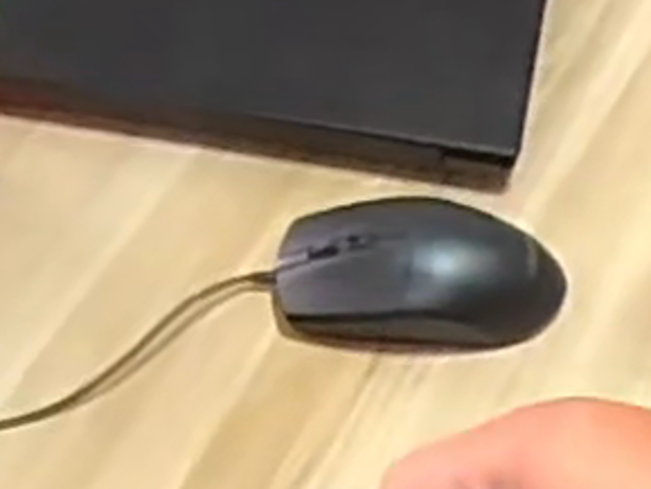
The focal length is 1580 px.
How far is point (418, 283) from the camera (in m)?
0.629
